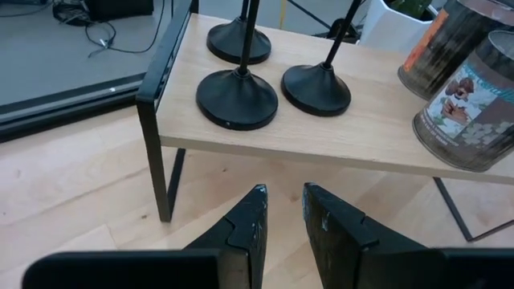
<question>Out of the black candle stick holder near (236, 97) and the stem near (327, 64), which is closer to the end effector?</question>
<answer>the black candle stick holder</answer>
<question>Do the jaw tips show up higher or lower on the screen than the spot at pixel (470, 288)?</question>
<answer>higher</answer>
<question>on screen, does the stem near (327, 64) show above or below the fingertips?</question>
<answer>above</answer>
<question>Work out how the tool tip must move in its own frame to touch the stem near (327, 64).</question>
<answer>50 mm right, 46 mm up, 146 mm forward</answer>
